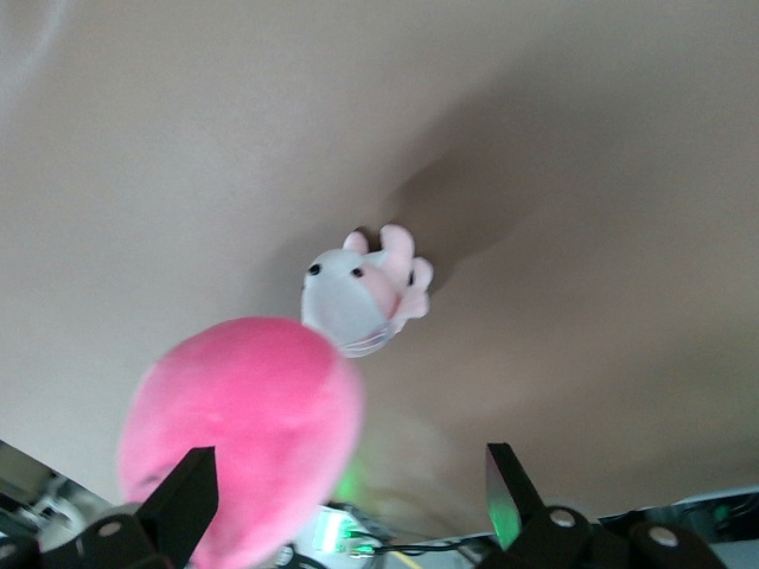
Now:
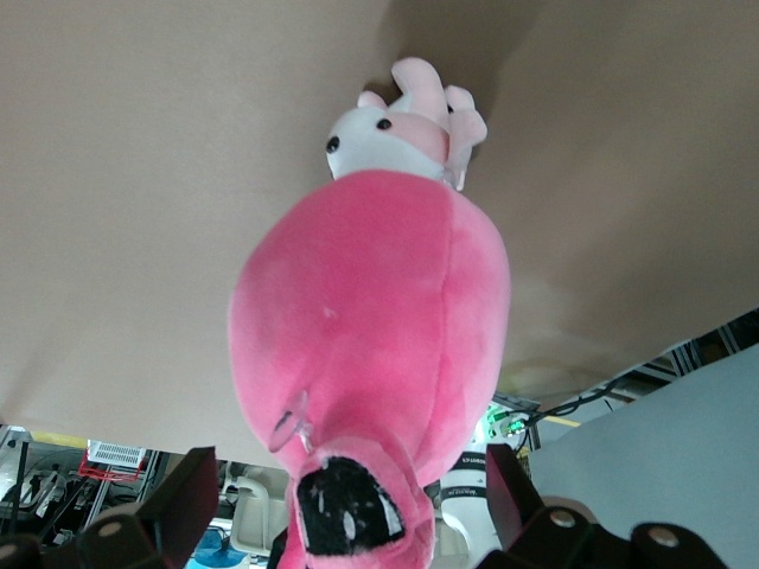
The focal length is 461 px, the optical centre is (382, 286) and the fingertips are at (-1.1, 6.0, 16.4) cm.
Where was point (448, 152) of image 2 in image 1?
[395, 312]
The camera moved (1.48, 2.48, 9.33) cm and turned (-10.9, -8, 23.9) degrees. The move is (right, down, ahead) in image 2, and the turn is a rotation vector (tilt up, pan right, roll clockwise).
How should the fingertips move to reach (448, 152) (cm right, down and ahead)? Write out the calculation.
Match in image 1: (395, 312)
Lens distortion: small
Without the rotation = (395, 312) rotated by (10.9, 8, -23.9) degrees = (450, 205)
Shift in y = 205 - 152 = 53 px
Pixels from centre = 205 - 286 = -81 px
Depth = (focal length × move down - pixels from centre × move ahead) / shift = (461 × 2.48 - (-81) × 9.33) / 53 = (1143.28 - (-755.73)) / 53 = 1899.01 / 53 = 35.8 cm
Right of the camera = (x - centre x) × depth / focal length = (448 - 382) × 35.8 / 461 = 5.1 cm
Down from the camera = (y - centre y) × depth / focal length = (152 - 286) × 35.8 / 461 = -10.4 cm
Offset = (right, down, depth) - fingertips = (5.1, -10.4, 35.8) - (-1.1, 6.0, 16.4) = (6.2, -16.4, 19.4) cm
Between the fingers? no
